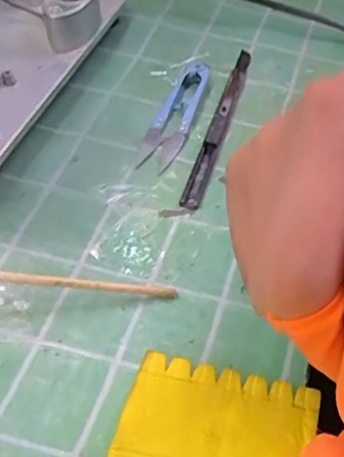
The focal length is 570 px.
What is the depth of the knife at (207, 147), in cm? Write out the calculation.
Edge pixels: (248, 52), (164, 217)
Physical span across the line of sight ≈ 12.1 cm
Span in the image = √((248 - 164)² + (217 - 52)²) = 185 px
Distance from the camera = focal length × physical span / span in the image = 570 × 12.1 / 185 = 37.3 cm
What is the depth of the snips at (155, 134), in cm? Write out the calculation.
Edge pixels: (199, 62), (138, 167)
Physical span across the line of sight ≈ 8.0 cm
Span in the image = √((199 - 138)² + (167 - 62)²) = 121 px
Distance from the camera = focal length × physical span / span in the image = 570 × 8.0 / 121 = 37.7 cm
